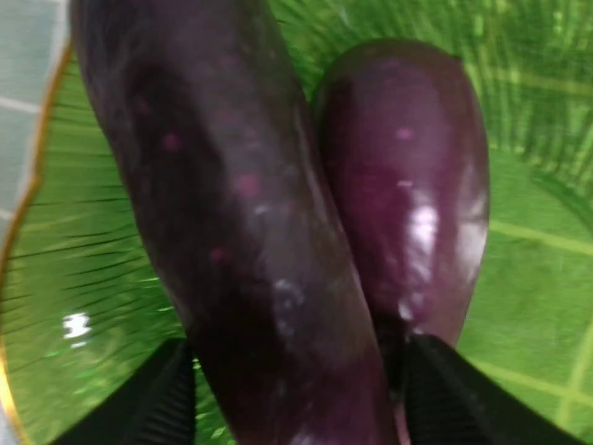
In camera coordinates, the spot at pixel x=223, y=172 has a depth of 9 cm.
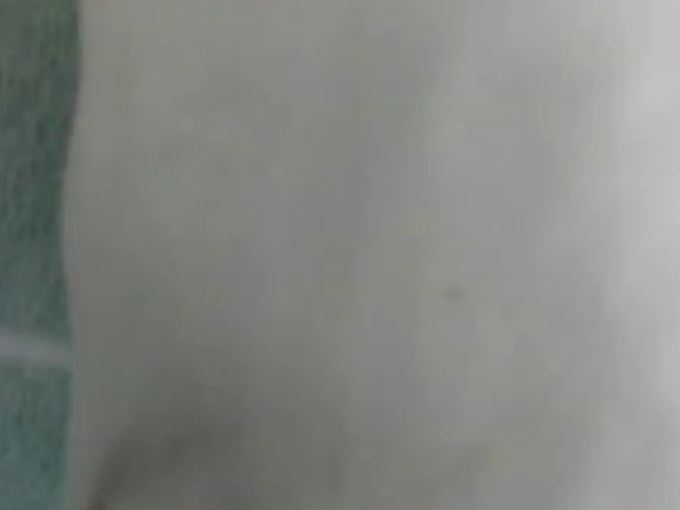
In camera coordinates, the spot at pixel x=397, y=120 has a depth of 7 cm.
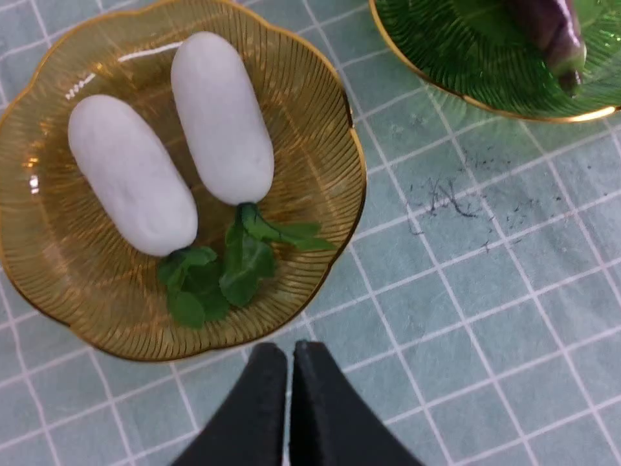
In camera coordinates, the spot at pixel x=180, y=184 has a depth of 37 cm.
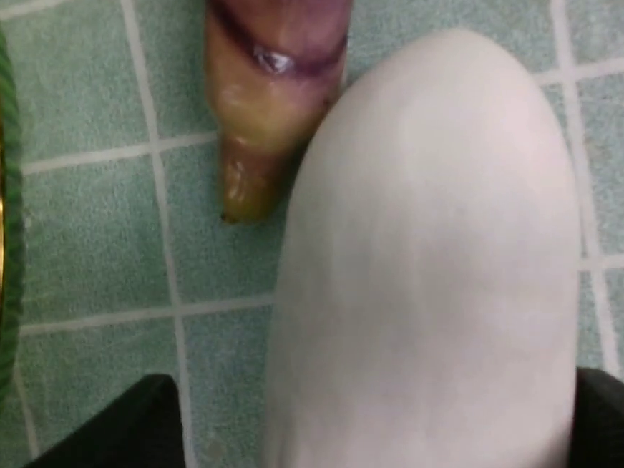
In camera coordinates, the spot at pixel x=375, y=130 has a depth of 10 cm.
